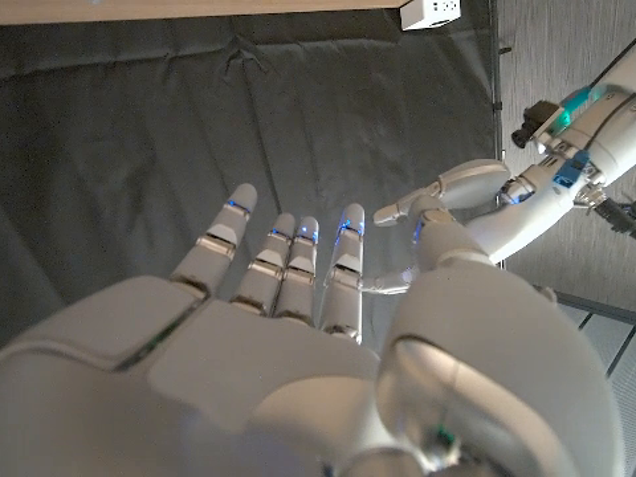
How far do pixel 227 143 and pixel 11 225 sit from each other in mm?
319

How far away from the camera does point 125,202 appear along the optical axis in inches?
18.35

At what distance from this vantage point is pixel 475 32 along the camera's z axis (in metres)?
0.86

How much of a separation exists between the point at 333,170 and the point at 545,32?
170.1cm

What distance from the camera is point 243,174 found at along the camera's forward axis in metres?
0.56

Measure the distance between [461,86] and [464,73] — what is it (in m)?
0.04

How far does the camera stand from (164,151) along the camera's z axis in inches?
19.11

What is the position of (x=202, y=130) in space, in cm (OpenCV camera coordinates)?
(-19.9, -17.0, 51.0)

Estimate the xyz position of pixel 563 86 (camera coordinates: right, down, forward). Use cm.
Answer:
(132.1, -75.1, 158.4)

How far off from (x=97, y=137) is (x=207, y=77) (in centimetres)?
19.0

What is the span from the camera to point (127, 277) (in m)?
0.48

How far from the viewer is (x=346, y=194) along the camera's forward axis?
69.2cm

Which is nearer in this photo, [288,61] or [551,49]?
[288,61]

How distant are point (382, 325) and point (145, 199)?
2.070ft

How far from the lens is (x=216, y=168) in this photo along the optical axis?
0.53 meters

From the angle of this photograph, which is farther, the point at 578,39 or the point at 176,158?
the point at 578,39

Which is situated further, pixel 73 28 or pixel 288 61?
pixel 288 61

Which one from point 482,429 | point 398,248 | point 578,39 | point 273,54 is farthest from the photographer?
point 578,39

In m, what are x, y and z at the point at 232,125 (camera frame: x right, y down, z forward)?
(-0.154, -0.188, 0.536)

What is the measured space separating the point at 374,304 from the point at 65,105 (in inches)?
27.77

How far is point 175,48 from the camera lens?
476 mm

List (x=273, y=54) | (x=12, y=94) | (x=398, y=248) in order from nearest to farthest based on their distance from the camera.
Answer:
(x=12, y=94) < (x=273, y=54) < (x=398, y=248)

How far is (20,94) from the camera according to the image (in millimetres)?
393
